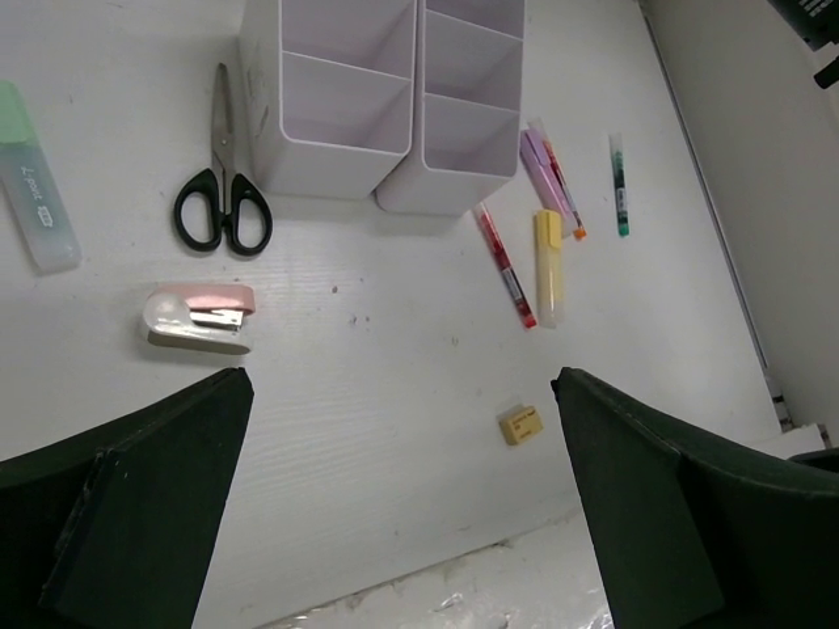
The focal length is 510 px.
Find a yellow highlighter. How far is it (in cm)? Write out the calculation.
Location: (548, 222)
Endpoints: (548, 210), (550, 328)
Apparent span = √((550 − 548)² + (328 − 210)²) = 118 px
Actual span ≈ 11.9 cm
Depth = focal length × actual span ÷ apparent span = 510 × 11.9 ÷ 118 = 51.4 cm
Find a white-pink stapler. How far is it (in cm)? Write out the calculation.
Location: (199, 317)
Endpoints: (142, 319), (244, 319)
Apparent span = 244 − 142 = 102 px
Actual span ≈ 5.8 cm
Depth = focal length × actual span ÷ apparent span = 510 × 5.8 ÷ 102 = 29.0 cm
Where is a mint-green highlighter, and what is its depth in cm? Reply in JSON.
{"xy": [24, 171], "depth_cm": 29.2}
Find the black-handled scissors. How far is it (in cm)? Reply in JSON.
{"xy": [223, 186], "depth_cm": 35.9}
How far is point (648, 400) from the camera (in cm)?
52.7
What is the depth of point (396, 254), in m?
0.420
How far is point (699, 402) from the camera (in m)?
0.570
